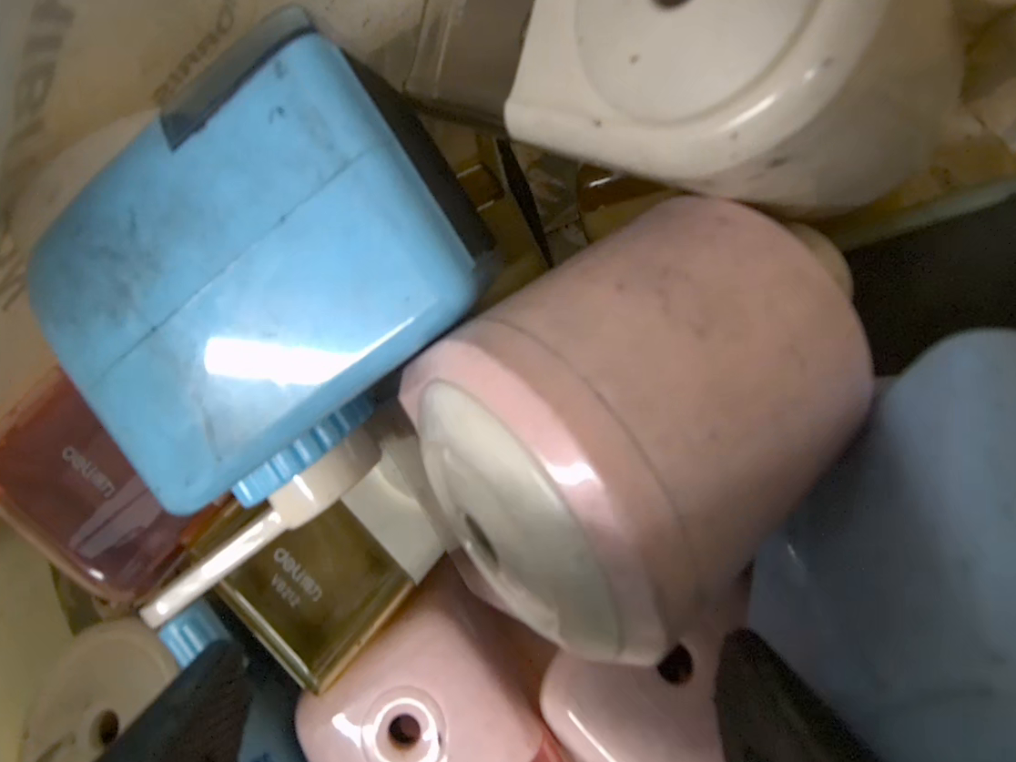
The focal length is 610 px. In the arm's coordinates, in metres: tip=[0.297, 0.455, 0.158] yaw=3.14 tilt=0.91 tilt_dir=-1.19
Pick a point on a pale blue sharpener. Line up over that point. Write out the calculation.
Pale blue sharpener: pixel (274, 248)
Going straight down, the gripper lands at: (580, 653)
Error right in the picture ≈ -0.025 m
Error up in the picture ≈ 0.063 m
Picture right, in the arm's axes = (cos(yaw), sin(yaw)) = (cos(3.14), sin(3.14)) = (-1.000, 0.002)
Picture up, in the arm's axes = (-sin(yaw), cos(yaw)) = (-0.002, -1.000)
Move = error right × picture right + error up × picture up = -0.025 × (-1.000, 0.002) + 0.063 × (-0.002, -1.000) = (0.025, -0.063) m
Target = tip + move = (0.297, 0.455) + (0.025, -0.063) = (0.322, 0.392) m
Length of the move = √(0.025² + (-0.063)²) = 0.068 m
Already lined up (within 0.02 m)? 0.068 ≥ 0.02, so no
